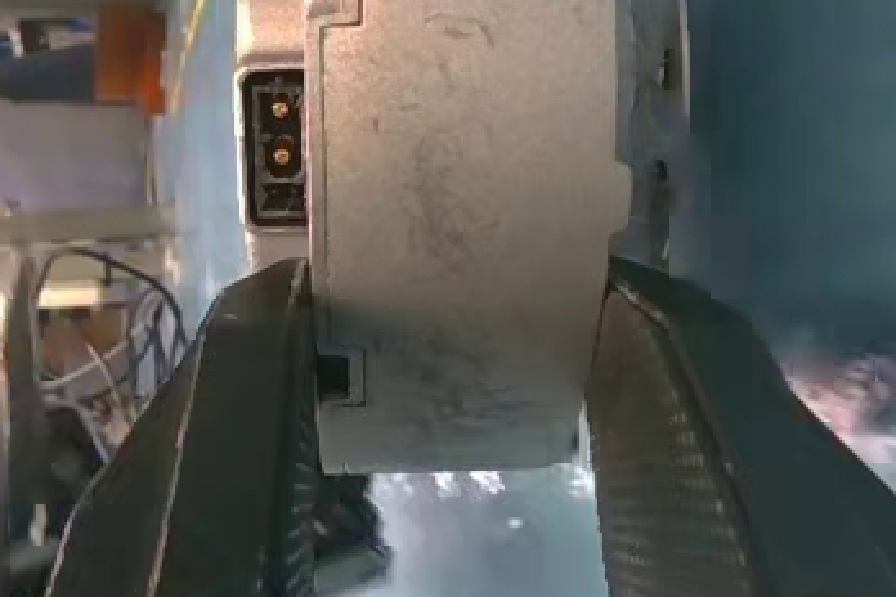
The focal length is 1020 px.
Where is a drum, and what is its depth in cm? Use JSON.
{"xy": [454, 75], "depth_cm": 8.5}
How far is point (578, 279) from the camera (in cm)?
8.7
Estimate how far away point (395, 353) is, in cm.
9.0
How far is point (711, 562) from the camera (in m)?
0.066
